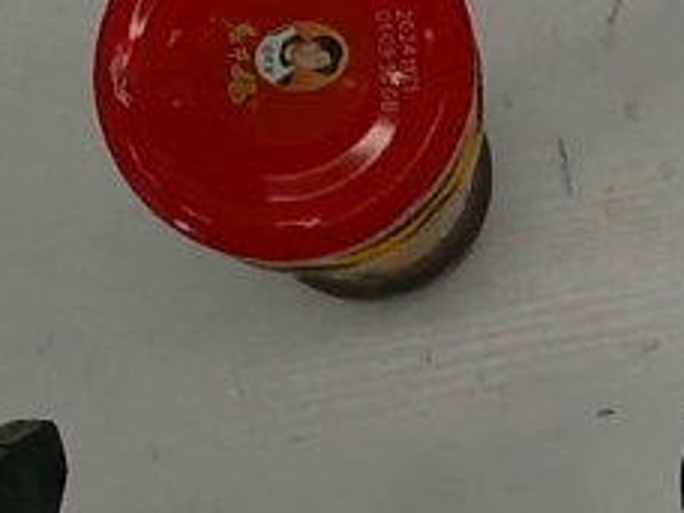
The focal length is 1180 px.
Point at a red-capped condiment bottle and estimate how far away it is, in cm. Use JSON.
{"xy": [286, 49], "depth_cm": 19.8}
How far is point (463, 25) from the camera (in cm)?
19.7
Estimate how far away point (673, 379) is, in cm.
32.4
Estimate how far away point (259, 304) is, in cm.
33.4
